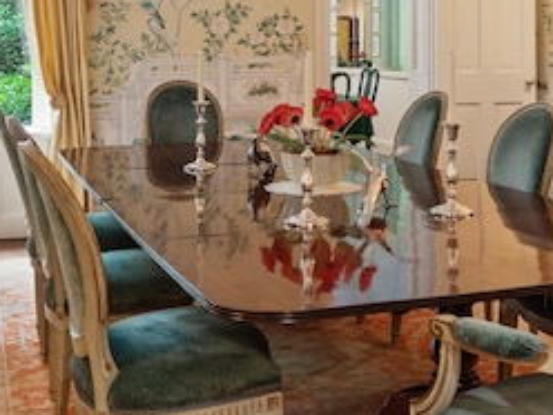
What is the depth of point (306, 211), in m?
2.288
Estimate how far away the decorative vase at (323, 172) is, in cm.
280.7
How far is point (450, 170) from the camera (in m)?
2.400
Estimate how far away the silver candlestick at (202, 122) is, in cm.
334.0
